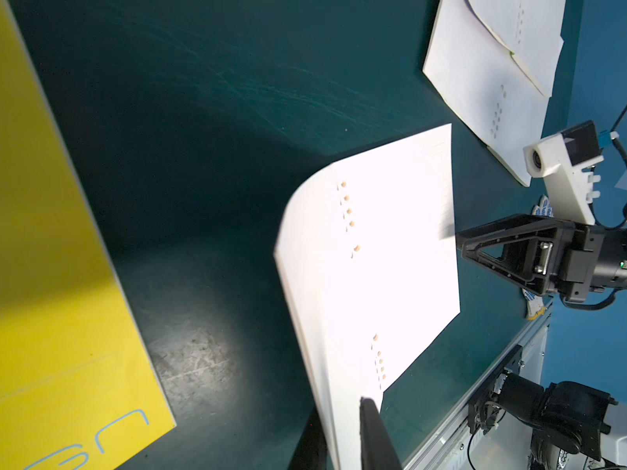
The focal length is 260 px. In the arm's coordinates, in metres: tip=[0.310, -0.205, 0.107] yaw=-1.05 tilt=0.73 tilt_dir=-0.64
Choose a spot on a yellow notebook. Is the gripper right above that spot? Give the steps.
Yellow notebook: pixel (71, 407)
Where the gripper would land: (251, 310)
Error right in the image ~ -0.084 m
Error up in the image ~ -0.020 m
Image right, in the arm's axes = (cos(yaw), sin(yaw)) = (cos(-1.05), sin(-1.05)) = (0.498, -0.867)
Image up, in the arm's axes = (-sin(yaw), cos(yaw)) = (0.867, 0.498)
Move = error right * image right + error up * image up = -0.084 * (0.498, -0.867) + (-0.020) * (0.867, 0.498) = (-0.059, 0.063) m
New position = tip + move = (0.310, -0.205) + (-0.059, 0.063) = (0.251, -0.142) m
Length of the move = sqrt((-0.059)**2 + 0.063**2) = 0.086 m
Lined up (within 0.02 m)? 0.086 >= 0.02, so no
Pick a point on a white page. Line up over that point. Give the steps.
White page: pixel (479, 80)
Where the gripper would land: (251, 310)
Error right in the image ~ 0.249 m
Error up in the image ~ 0.177 m
Image right, in the arm's axes = (cos(yaw), sin(yaw)) = (cos(-1.05), sin(-1.05)) = (0.498, -0.867)
Image up, in the arm's axes = (-sin(yaw), cos(yaw)) = (0.867, 0.498)
Move = error right * image right + error up * image up = 0.249 * (0.498, -0.867) + 0.177 * (0.867, 0.498) = (0.277, -0.128) m
New position = tip + move = (0.310, -0.205) + (0.277, -0.128) = (0.587, -0.333) m
Length of the move = sqrt(0.277**2 + (-0.128)**2) = 0.305 m
Lined up to begin with (within 0.02 m)? 0.305 >= 0.02, so no
